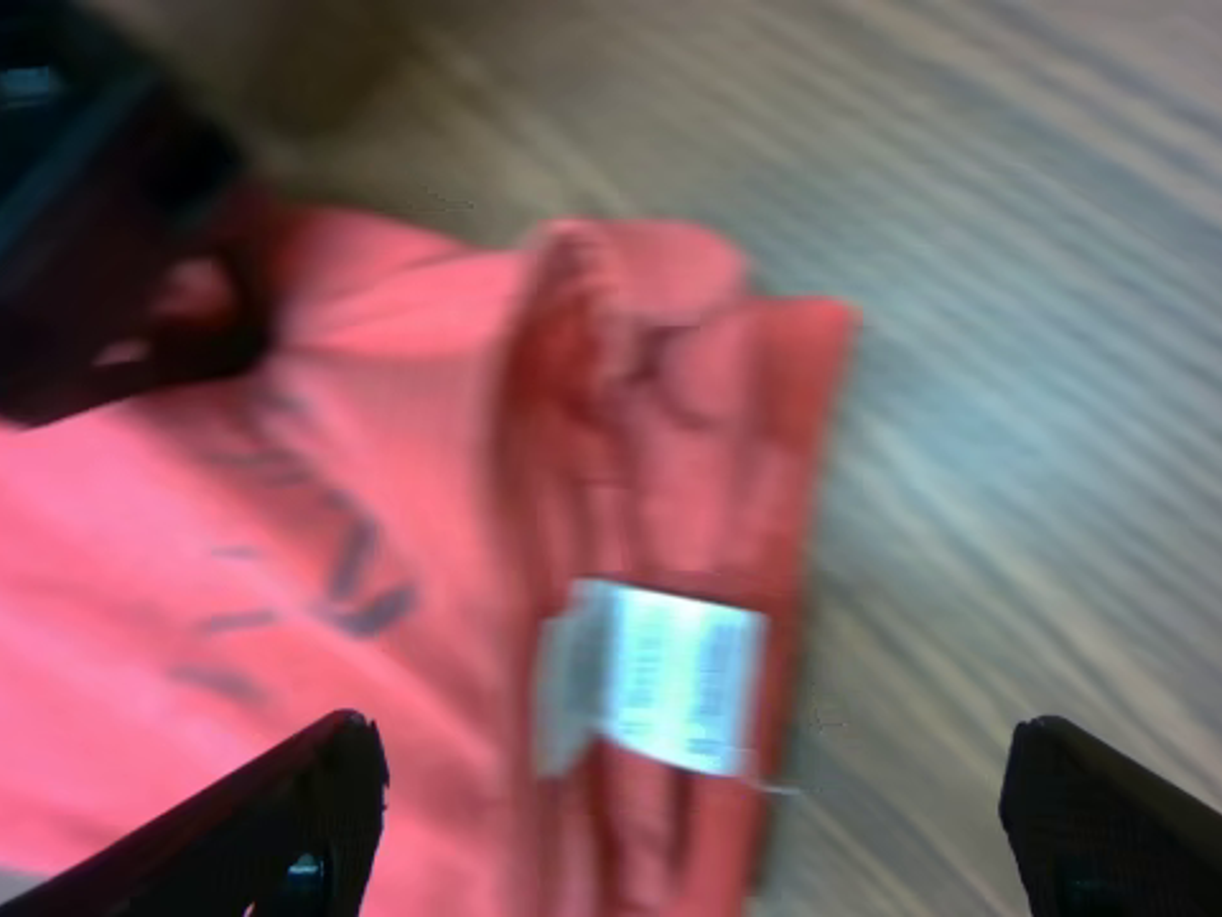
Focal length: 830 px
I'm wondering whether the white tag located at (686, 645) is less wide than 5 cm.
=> Yep
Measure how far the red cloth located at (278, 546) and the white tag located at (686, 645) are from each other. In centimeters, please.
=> 9.6 cm
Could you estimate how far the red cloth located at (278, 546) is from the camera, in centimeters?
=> 18.6 cm
